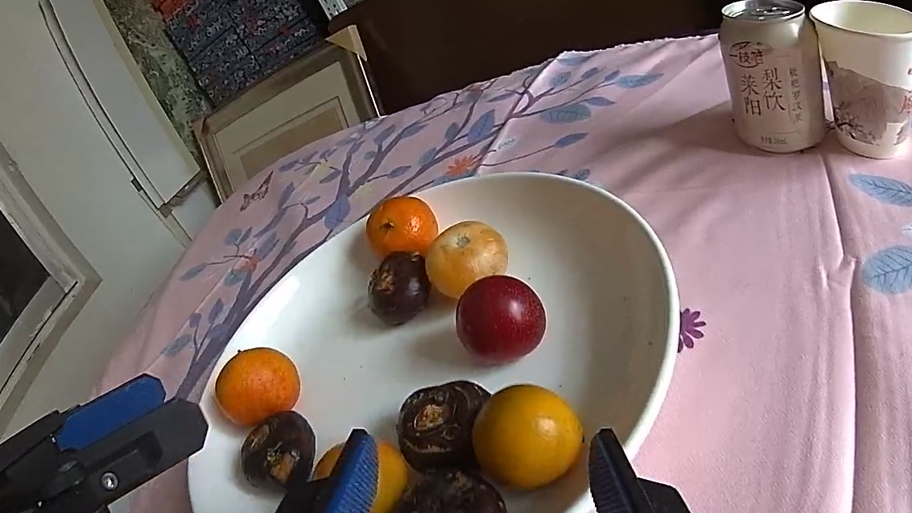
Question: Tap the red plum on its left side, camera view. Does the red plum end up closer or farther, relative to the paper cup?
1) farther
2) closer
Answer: 2

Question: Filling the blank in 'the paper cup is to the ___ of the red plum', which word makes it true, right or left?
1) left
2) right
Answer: 2

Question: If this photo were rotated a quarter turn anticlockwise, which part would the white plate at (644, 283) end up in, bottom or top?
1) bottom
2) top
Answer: 2

